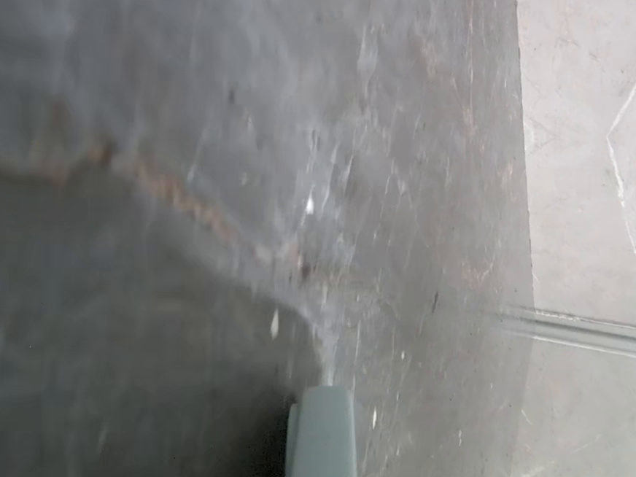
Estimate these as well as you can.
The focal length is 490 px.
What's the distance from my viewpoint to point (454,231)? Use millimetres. 219 millimetres from the camera.
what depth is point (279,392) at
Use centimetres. It's about 10.1 centimetres away.
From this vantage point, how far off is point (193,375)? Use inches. Maybe 3.1 inches.
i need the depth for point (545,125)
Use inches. 15.8 inches.
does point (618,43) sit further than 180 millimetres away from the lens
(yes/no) Yes
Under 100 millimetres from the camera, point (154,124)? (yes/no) Yes
